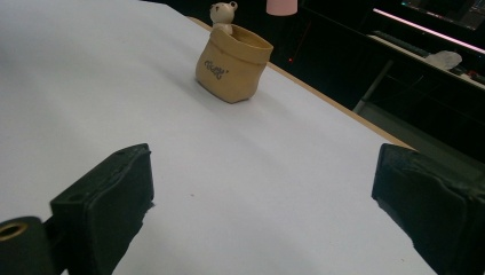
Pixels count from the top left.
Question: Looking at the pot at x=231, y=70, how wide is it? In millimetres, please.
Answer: 75 millimetres

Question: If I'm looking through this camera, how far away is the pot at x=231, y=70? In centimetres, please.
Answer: 29 centimetres

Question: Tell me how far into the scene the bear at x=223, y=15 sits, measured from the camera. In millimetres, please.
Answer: 281 millimetres

